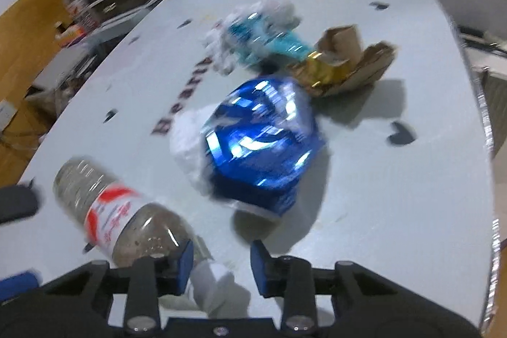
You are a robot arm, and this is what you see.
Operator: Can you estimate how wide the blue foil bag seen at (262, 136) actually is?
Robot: Close to 7.8 cm.
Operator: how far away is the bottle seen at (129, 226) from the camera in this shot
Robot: Its depth is about 16.9 cm.
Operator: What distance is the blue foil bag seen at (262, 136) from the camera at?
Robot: Depth: 17.4 cm.
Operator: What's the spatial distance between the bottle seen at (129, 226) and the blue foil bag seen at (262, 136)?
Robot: Best guess: 10.6 cm.
